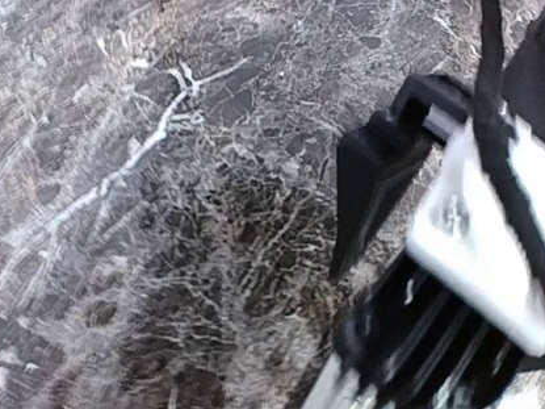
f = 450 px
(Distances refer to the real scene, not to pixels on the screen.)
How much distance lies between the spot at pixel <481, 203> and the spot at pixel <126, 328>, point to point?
18.4 centimeters

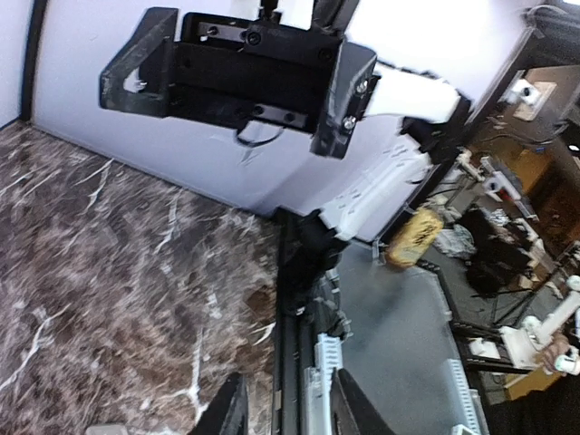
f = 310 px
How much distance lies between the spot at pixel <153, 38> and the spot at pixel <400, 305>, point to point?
72.4 centimeters

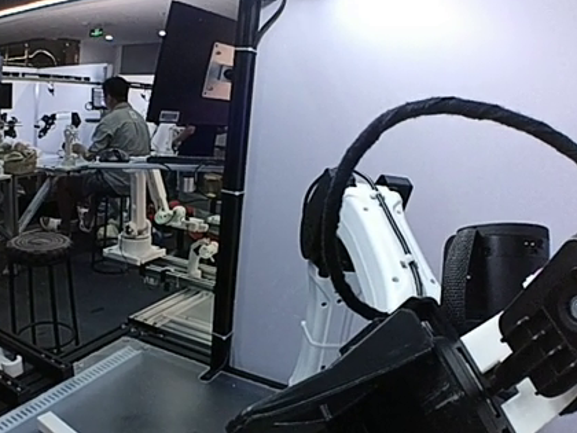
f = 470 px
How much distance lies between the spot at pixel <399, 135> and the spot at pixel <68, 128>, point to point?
319.9 centimeters

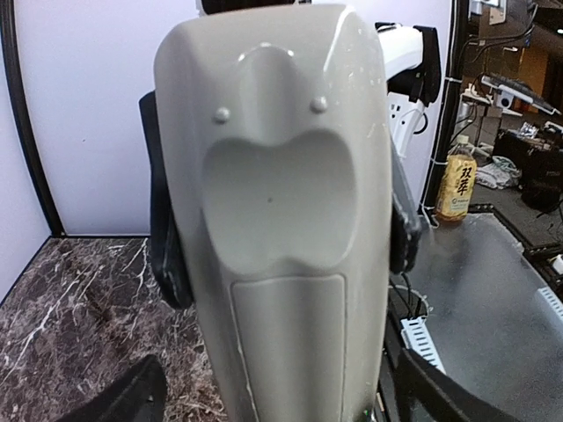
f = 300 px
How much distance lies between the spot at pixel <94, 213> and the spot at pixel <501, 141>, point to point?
375.6 centimeters

